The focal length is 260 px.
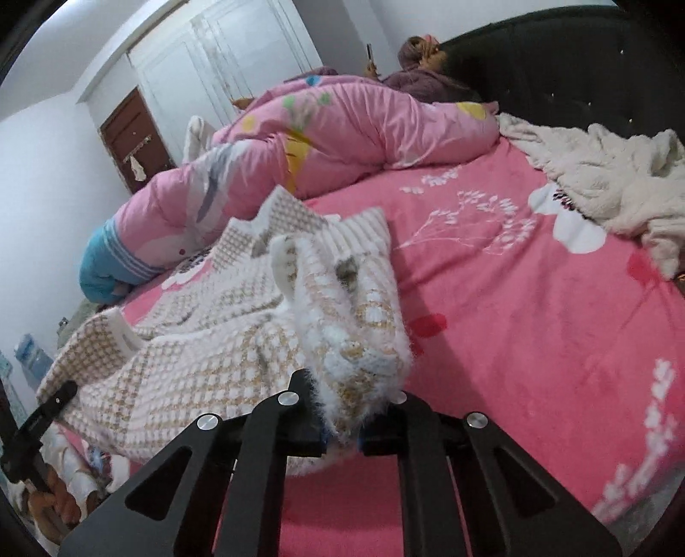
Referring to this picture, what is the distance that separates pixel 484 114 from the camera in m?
0.549

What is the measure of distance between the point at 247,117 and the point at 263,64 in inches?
67.36

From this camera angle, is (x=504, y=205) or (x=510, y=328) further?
(x=504, y=205)

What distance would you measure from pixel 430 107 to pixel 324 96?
0.889 feet

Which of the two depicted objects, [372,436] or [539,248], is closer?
[372,436]

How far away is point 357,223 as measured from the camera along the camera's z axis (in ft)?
1.091

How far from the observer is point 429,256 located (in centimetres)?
30.1

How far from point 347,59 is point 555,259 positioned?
106.22 inches

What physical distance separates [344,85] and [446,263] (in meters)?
0.582

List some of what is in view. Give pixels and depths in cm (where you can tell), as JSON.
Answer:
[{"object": "cream fleece blanket", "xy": [600, 171]}, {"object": "bed cover", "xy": [534, 321], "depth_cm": 18.2}, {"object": "person", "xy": [423, 64], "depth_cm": 79.0}, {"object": "sweater", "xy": [192, 355]}, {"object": "dark headboard", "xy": [556, 64]}]

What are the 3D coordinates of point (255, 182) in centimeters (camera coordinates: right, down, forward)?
(-22.0, -26.8, 63.9)

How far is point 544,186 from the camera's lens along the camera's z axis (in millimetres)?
328

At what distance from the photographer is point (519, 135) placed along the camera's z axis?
0.460 m

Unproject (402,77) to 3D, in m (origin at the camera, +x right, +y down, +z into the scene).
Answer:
(0.257, -0.842, 0.816)

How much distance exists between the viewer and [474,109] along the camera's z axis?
0.546m

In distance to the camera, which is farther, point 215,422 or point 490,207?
point 490,207

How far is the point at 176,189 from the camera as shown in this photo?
604 mm

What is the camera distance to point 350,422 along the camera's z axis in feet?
0.233
